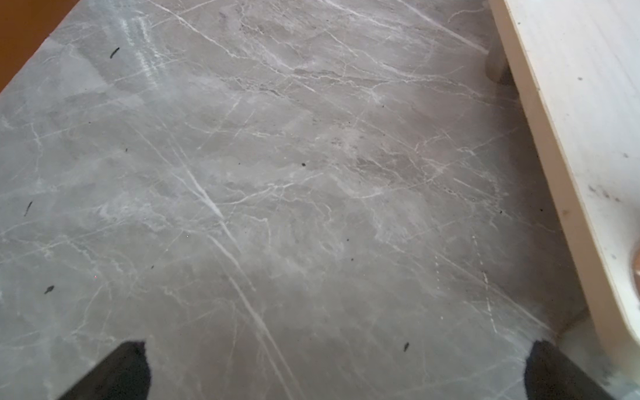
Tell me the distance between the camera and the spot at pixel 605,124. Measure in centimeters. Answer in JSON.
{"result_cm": 13.1}
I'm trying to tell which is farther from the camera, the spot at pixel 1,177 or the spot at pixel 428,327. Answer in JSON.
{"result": "spot at pixel 1,177"}
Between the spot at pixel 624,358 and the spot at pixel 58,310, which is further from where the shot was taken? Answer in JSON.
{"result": "spot at pixel 58,310"}
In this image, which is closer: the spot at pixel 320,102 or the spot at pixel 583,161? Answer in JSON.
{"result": "spot at pixel 583,161"}
